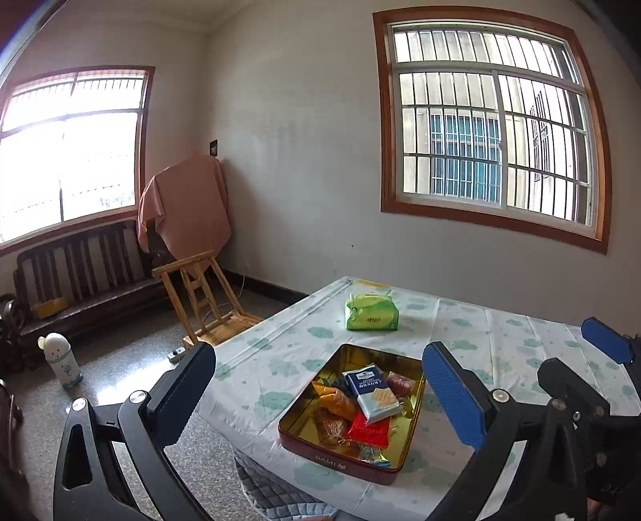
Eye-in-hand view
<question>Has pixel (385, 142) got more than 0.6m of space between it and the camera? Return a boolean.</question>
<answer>True</answer>
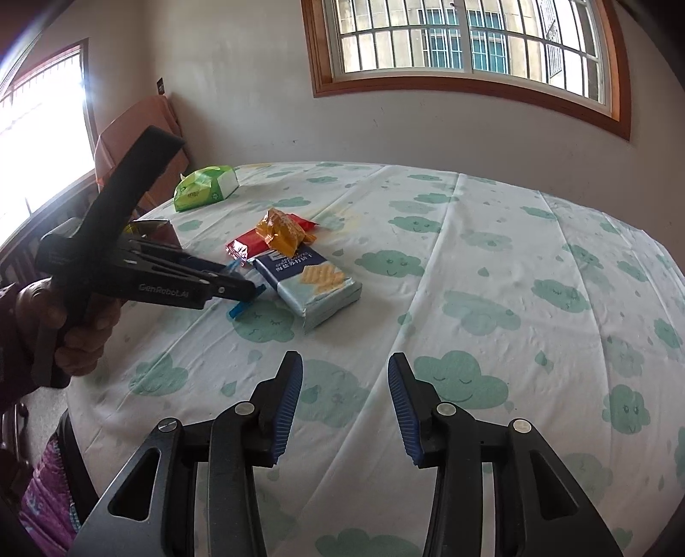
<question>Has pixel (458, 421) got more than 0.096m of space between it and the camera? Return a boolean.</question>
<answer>False</answer>
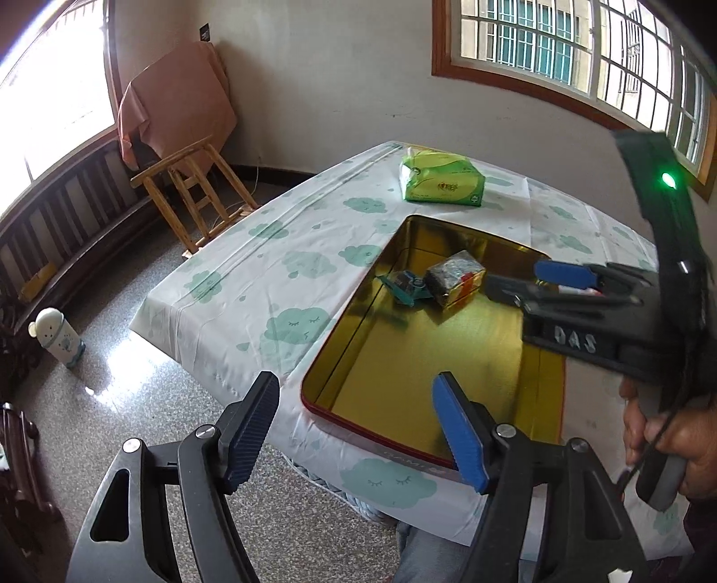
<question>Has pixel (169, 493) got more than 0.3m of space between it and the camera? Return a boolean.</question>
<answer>True</answer>
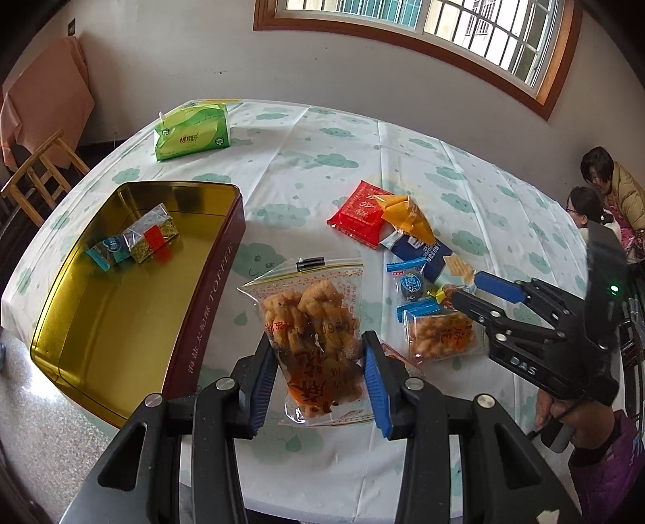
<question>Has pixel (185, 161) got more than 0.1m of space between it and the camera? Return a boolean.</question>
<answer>True</answer>
